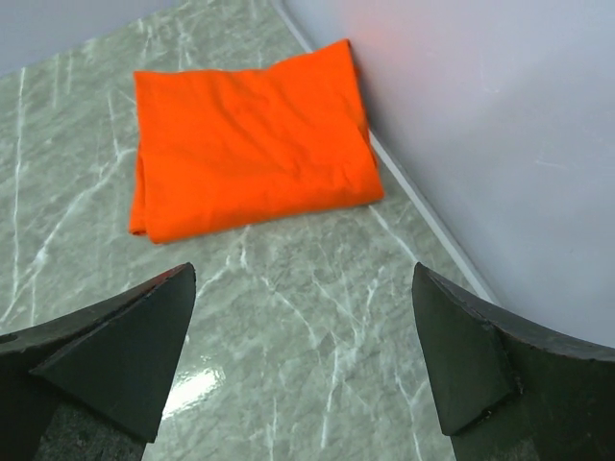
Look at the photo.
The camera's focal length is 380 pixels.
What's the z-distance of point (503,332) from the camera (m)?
Estimated at 0.081 m.

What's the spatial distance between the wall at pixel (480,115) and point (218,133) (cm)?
25.9 cm or so.

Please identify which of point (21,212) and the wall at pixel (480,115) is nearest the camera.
The wall at pixel (480,115) is closer.

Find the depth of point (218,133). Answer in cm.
Maybe 40.1 cm.

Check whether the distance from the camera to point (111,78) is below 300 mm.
no

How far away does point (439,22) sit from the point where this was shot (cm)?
Estimated at 26.2 cm.

